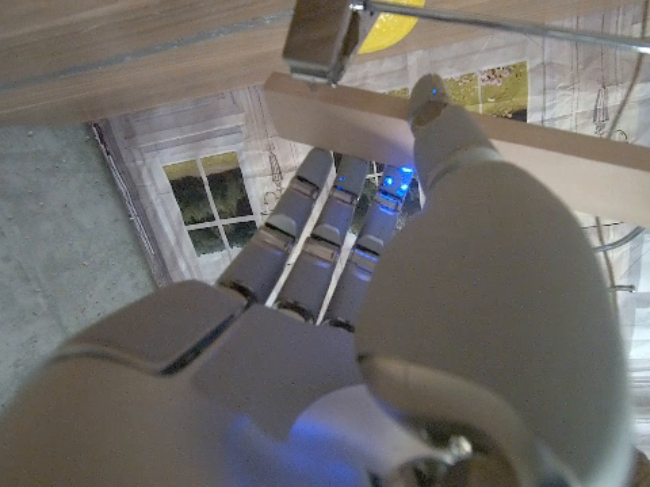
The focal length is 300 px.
The z-distance from the camera to the toy lemon at pixel (x=387, y=30) is nineteen centimetres.
The camera depth at the spot at (x=230, y=237) is sixty-nine centimetres.
The spot at (x=595, y=88) sits forty-three centimetres from the camera.
The depth of the spot at (x=57, y=160) is sixty-six centimetres.
